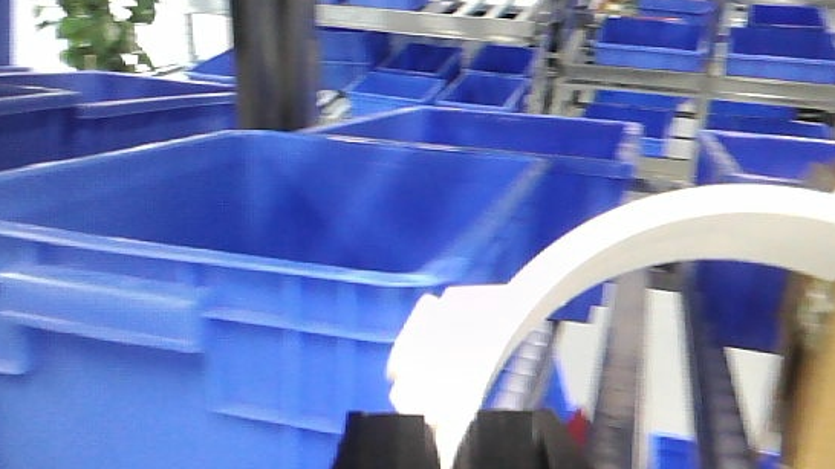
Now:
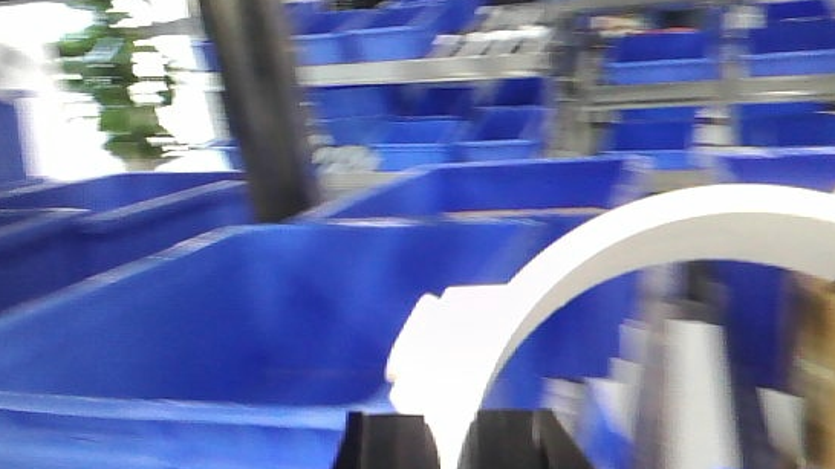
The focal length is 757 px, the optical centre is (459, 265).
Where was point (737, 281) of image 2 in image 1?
hidden
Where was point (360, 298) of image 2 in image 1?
[351, 215]
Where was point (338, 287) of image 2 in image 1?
[331, 202]
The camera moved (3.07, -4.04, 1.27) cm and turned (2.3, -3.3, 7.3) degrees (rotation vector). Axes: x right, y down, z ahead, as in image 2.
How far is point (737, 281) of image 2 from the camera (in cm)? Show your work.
Same point in image 1: hidden, so can't triangulate
Depth by eye ≈ 71.0 cm
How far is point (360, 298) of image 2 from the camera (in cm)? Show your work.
Same point in image 1: (351, 215)
Lens distortion: small
Corrected for the turn = (351, 215) rotated by (-2.3, 3.3, -7.3) degrees = (392, 257)
Disparity in y = 257 − 298 = -41 px
Pixels from centre = 257 − 265 = -8 px
Depth = (focal length × move down − pixels from centre × move ahead) / disparity = (757 × (-4.04) − (-8) × 1.27) / (-41) = (-3058.28 − (-10.16)) / (-41) = -3048.12 / (-41) = 74.3 cm
